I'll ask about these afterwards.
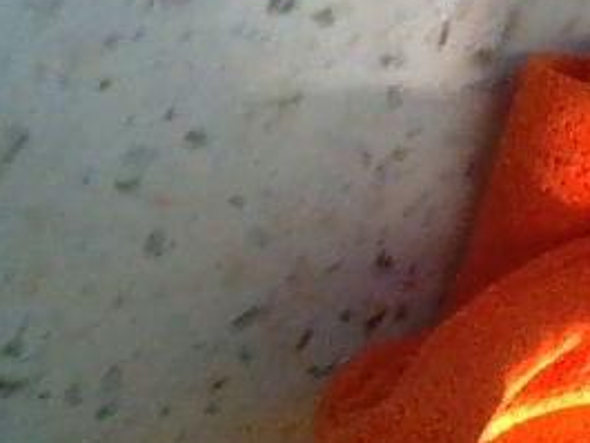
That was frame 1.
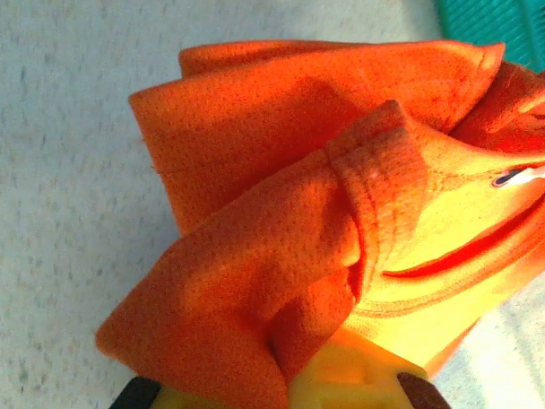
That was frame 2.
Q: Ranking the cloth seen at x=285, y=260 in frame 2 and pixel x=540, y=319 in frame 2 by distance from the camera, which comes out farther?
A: I think pixel x=540, y=319 in frame 2.
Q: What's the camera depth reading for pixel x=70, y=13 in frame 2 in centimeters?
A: 22.7 cm.
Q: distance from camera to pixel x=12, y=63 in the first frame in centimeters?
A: Roughly 6.7 cm.
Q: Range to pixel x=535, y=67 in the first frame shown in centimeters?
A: That's 9.3 cm.
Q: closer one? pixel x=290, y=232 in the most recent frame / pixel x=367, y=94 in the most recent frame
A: Looks like pixel x=290, y=232 in the most recent frame.
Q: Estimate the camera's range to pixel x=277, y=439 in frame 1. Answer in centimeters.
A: Depth: 9.5 cm.
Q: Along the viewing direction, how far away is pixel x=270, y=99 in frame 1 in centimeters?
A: Looks like 8.0 cm.
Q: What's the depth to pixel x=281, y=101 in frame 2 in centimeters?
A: The camera is 9.0 cm from pixel x=281, y=101 in frame 2.
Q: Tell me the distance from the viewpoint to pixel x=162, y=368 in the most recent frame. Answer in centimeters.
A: 6.0 cm from the camera.
